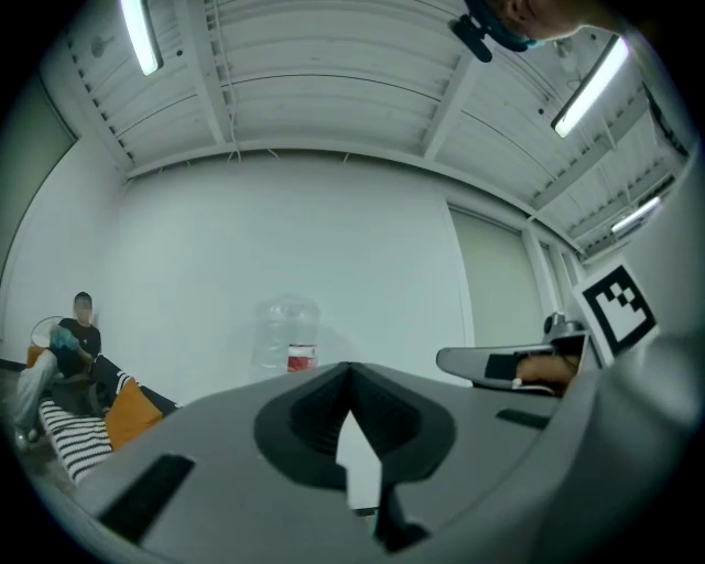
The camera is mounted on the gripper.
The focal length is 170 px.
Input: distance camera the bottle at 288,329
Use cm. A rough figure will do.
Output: The depth is 56 centimetres.
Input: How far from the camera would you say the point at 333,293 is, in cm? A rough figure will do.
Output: Its depth is about 91 centimetres.
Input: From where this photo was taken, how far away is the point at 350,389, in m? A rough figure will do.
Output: Roughly 0.10 metres from the viewpoint.
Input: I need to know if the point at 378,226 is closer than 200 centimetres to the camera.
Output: yes
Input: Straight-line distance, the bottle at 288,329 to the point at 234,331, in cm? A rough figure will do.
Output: That's roughly 45 centimetres.
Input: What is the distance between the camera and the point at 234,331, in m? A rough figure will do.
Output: That's 0.76 metres.
